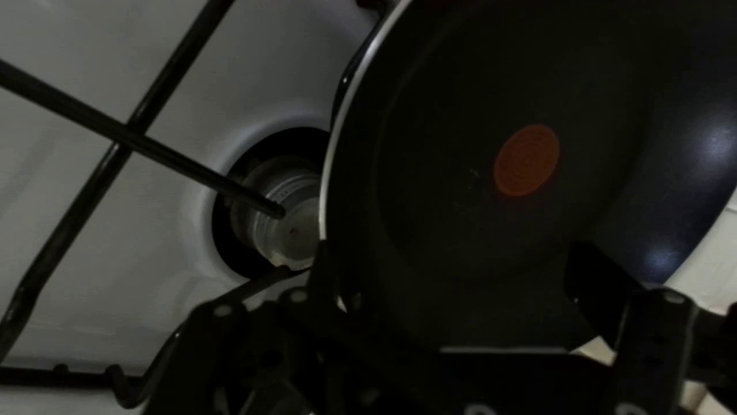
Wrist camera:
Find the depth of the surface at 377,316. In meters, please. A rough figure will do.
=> 0.22
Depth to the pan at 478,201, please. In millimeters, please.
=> 248
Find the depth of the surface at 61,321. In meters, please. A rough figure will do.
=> 0.19
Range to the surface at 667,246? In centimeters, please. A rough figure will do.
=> 28
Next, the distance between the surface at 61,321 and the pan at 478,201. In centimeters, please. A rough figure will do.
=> 22
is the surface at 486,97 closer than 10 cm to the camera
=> no
